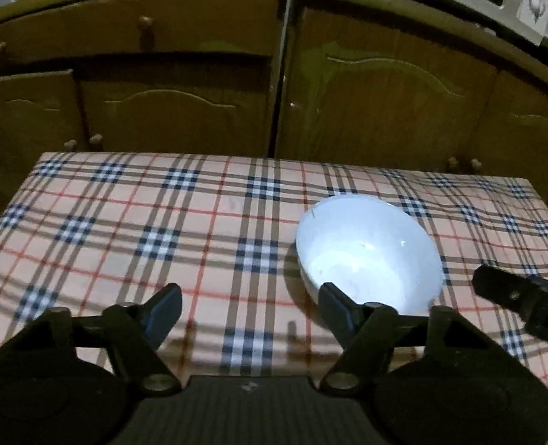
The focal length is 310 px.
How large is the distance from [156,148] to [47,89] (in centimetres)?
26.9

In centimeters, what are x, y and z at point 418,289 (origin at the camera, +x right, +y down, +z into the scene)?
(12.3, 5.6, 24.1)

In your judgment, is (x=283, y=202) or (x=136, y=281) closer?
(x=136, y=281)

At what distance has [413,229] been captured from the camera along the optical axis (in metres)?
0.269

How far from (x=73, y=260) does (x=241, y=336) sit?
0.183m

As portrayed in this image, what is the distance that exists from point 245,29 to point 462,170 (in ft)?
1.569

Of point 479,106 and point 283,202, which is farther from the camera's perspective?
point 479,106

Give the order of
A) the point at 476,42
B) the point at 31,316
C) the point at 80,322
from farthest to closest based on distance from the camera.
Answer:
the point at 476,42 → the point at 31,316 → the point at 80,322

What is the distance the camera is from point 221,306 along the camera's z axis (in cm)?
26.1

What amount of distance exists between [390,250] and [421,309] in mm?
75

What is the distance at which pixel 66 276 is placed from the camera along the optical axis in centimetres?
25.0

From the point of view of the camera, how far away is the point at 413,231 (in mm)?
268

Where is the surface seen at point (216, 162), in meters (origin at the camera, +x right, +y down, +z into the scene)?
(-0.075, -0.079, 0.401)

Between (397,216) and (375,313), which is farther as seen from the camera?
(397,216)

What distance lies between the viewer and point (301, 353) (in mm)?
240

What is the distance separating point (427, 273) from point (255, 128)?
0.391m

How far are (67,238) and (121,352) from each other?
278 millimetres

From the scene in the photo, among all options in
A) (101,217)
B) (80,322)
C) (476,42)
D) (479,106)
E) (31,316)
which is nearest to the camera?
(80,322)

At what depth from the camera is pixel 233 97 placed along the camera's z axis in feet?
1.616

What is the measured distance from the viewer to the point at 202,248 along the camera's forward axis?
0.300 m

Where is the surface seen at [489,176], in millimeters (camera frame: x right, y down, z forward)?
(431, -88, 509)

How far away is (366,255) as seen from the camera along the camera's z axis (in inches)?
11.34

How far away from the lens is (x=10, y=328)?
196 mm
